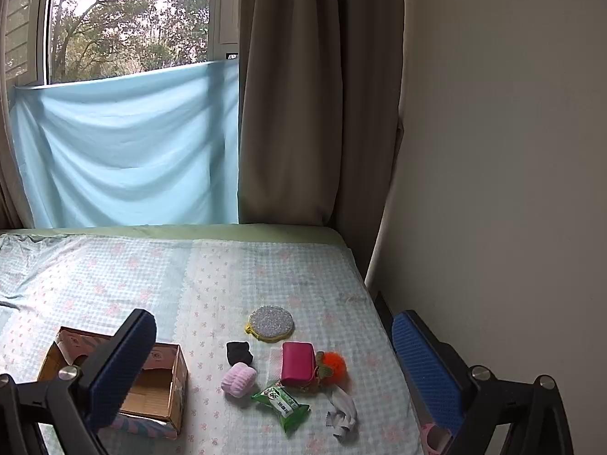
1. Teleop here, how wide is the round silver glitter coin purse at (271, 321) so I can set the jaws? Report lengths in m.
Probably around 0.119 m.
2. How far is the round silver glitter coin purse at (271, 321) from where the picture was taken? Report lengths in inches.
26.7 in.
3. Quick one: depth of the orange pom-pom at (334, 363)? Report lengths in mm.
It's about 538 mm away.
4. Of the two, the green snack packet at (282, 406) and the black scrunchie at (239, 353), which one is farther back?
Farther: the black scrunchie
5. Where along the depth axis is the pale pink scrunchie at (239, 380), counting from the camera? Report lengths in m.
The depth is 0.509 m.
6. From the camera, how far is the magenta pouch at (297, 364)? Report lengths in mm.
Estimated at 544 mm.
